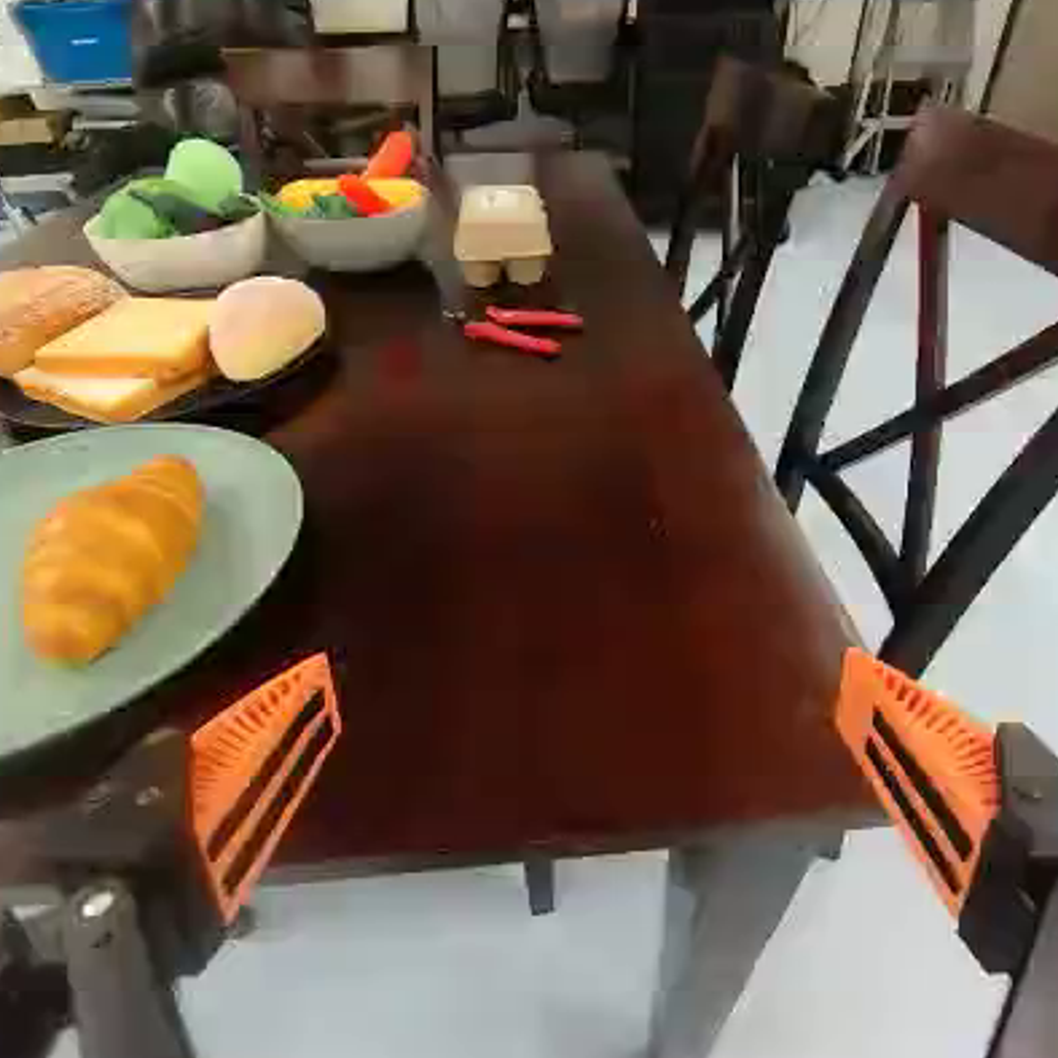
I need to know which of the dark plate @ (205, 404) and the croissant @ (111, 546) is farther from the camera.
The more distant is the dark plate.
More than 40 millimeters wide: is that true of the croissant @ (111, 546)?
Yes
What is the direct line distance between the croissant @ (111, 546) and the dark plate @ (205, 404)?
They're about 18.2 centimeters apart.
